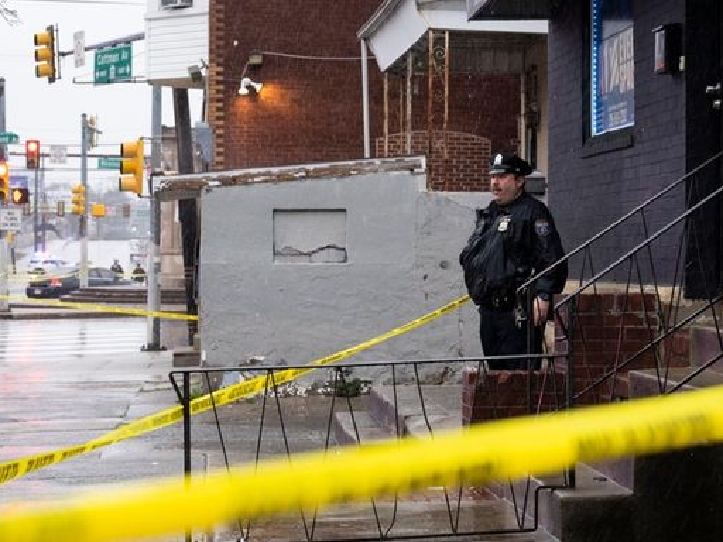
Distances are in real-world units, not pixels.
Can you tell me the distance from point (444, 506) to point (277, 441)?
474cm

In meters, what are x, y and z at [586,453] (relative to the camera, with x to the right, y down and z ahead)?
(0.37, 0.30, 2.32)

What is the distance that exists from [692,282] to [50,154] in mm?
49994

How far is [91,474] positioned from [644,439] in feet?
28.4

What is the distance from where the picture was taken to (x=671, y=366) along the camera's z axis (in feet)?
27.4

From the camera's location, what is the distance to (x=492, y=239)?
9153mm

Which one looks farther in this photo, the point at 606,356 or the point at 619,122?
the point at 619,122

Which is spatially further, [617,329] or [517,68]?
[517,68]

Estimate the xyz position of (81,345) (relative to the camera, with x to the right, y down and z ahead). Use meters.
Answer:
(-5.72, 1.51, 29.15)

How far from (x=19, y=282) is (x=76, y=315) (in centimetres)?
2808

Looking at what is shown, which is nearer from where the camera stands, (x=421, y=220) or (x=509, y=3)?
(x=509, y=3)

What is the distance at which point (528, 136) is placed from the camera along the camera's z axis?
1969 centimetres

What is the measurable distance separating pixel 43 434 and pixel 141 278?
59695 mm

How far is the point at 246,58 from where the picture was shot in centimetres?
2596

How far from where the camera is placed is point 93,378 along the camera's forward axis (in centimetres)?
2021

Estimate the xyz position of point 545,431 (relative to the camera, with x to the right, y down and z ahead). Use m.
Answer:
(0.31, 0.27, 2.39)

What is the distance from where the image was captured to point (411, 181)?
15.8m

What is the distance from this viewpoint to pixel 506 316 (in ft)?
29.9

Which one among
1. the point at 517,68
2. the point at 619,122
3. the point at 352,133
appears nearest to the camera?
the point at 619,122

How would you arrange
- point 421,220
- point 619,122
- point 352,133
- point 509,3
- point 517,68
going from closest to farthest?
point 619,122 → point 509,3 → point 421,220 → point 517,68 → point 352,133

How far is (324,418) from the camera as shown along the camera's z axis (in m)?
14.1

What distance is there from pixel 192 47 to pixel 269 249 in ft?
43.5

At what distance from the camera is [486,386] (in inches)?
332
